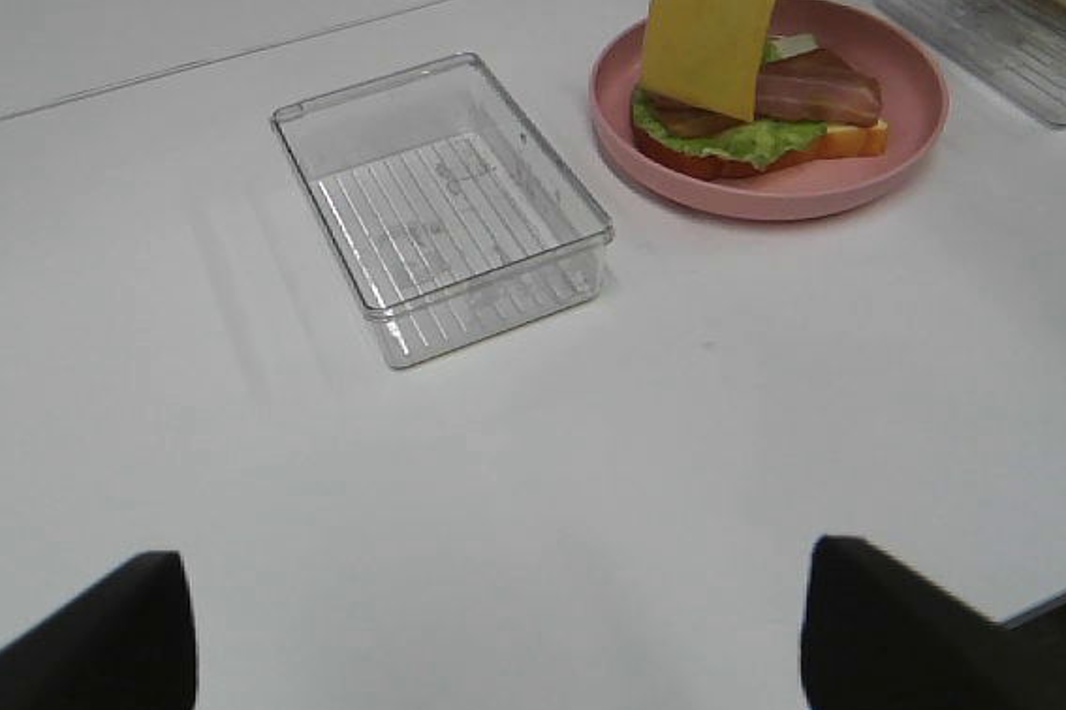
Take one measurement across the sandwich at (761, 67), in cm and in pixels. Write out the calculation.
Physical size ≈ 13.1 cm
Edge pixels: (643, 67), (854, 67)
Size in the image = 854 − 643 = 211 px
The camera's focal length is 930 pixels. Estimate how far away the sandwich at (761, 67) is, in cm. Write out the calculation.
Distance from the camera = focal length × physical size ÷ size in the image = 930 × 13.1 ÷ 211 = 57.7 cm
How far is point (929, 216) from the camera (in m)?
0.526
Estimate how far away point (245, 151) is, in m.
0.610
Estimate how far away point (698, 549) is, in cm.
39.9
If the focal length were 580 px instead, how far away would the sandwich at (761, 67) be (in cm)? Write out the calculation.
Distance from the camera = focal length × physical size ÷ size in the image = 580 × 13.1 ÷ 211 = 36.0 cm
